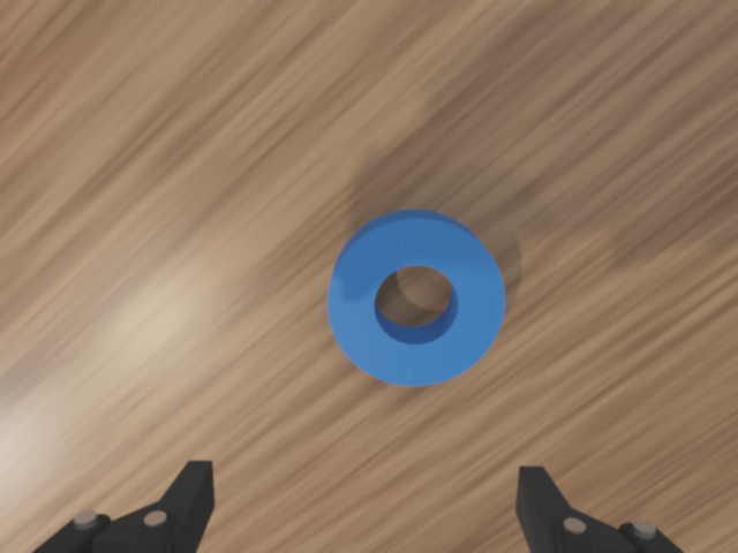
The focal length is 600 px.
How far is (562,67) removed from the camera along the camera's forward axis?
22.1 centimetres

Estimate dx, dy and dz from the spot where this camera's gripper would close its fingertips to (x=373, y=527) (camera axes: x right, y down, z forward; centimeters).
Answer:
(0.3, 6.1, 12.0)

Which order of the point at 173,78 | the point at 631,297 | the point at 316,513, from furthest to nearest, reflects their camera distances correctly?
the point at 316,513 > the point at 631,297 > the point at 173,78

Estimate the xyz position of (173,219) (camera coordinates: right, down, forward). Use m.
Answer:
(-0.077, -0.023, 0.236)

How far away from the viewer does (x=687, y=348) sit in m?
0.253

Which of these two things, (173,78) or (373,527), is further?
(373,527)

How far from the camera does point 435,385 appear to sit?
0.257 meters

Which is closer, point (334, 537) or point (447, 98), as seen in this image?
point (447, 98)

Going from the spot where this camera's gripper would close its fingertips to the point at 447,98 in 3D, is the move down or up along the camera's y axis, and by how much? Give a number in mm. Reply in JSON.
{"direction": "up", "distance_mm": 123}

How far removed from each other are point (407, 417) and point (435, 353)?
0.146ft

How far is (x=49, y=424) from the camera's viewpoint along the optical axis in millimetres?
262

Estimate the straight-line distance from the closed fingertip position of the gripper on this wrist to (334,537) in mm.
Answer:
139

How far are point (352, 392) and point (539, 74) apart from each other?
14.8cm

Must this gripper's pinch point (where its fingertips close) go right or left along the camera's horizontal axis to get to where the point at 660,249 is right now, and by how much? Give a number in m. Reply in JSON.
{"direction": "right", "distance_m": 0.118}

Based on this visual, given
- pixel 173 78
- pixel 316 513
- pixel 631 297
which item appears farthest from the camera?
pixel 316 513

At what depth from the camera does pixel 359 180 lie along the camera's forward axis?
23.2cm

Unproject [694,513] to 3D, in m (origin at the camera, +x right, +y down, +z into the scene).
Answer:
(0.151, 0.110, 0.276)

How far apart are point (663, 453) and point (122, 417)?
240 millimetres

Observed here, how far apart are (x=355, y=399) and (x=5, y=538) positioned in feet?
0.589

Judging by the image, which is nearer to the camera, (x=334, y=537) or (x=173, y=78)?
(x=173, y=78)

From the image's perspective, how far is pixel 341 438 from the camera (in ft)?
0.868

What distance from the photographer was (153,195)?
0.767 feet

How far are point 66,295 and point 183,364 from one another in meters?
0.055

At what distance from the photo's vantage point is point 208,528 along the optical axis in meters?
0.278

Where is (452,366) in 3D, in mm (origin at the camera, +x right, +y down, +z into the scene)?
(33, 35, 234)

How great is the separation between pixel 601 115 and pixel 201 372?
0.629 ft

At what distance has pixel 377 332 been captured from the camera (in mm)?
230
